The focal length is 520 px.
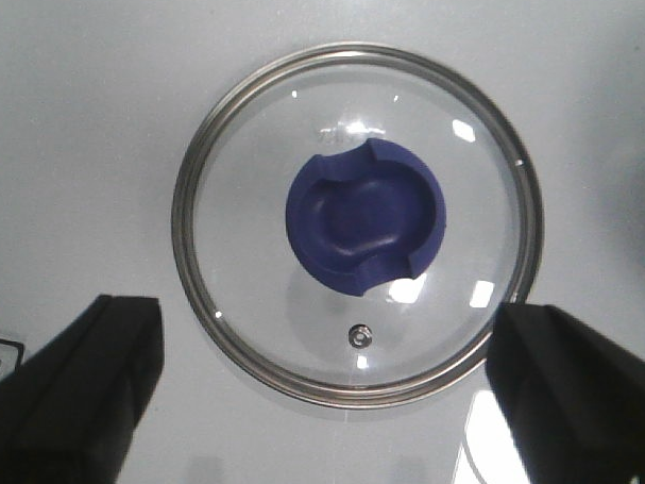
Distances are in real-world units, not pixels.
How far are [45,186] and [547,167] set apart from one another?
251mm

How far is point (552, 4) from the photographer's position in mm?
262

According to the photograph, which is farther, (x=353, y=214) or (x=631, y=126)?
(x=631, y=126)

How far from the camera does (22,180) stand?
262mm

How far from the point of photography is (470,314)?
0.256 meters

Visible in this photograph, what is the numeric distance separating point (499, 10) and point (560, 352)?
0.741 ft

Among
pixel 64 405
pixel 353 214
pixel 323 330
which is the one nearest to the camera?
pixel 64 405

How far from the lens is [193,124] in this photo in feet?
0.858

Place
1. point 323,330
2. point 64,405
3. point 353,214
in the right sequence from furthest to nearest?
point 323,330 > point 353,214 > point 64,405

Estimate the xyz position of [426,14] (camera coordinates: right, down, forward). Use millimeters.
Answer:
(53, -116, 262)

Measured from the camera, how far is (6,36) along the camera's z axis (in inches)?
10.41

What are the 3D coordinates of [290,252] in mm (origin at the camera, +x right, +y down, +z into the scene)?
(-16, 5, 258)

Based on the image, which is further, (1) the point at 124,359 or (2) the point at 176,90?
(2) the point at 176,90

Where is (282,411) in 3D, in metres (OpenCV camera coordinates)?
(-0.020, 0.082, 0.258)

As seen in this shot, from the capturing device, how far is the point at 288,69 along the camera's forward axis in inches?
10.29

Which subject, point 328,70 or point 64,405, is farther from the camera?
point 328,70

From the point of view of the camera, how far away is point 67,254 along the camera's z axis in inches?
10.24

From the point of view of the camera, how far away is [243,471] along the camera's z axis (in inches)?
10.11

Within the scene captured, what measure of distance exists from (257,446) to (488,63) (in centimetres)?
22.1

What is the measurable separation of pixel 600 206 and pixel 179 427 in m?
0.232

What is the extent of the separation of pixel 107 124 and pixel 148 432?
152mm

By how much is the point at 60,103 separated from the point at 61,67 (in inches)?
0.74

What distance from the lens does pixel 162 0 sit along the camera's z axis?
26.5 centimetres
